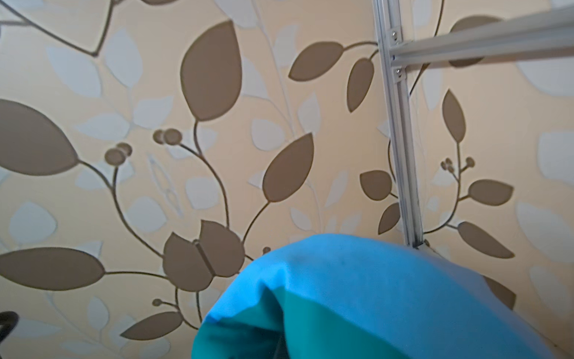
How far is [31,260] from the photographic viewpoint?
1.485ft

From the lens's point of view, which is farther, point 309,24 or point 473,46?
point 309,24

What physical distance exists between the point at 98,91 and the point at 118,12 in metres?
0.110

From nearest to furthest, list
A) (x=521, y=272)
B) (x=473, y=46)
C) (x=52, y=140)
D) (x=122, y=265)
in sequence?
1. (x=473, y=46)
2. (x=521, y=272)
3. (x=52, y=140)
4. (x=122, y=265)

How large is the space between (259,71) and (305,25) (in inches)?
4.43

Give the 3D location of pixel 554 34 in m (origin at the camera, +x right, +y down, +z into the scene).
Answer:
(0.273, -0.139, 0.232)

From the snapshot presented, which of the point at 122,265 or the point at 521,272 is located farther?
the point at 122,265

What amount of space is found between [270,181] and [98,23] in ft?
1.118

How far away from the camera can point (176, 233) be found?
49.5 centimetres

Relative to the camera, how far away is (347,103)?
500 millimetres

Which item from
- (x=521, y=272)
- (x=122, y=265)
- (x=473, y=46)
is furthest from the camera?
(x=122, y=265)

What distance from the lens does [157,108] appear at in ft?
1.397

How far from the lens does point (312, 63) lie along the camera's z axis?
0.463 metres

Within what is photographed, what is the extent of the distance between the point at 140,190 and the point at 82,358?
1.173 feet

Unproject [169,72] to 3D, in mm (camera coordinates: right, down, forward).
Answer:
(-185, -159, 415)

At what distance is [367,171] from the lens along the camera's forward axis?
553mm

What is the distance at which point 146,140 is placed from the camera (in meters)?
0.436

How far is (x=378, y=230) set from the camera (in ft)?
1.998

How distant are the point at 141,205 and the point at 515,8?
60.3cm

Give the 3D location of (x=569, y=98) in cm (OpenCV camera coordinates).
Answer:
(30.6, -8.2, 24.4)

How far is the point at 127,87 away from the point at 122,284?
1.117ft

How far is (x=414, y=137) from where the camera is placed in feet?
1.663
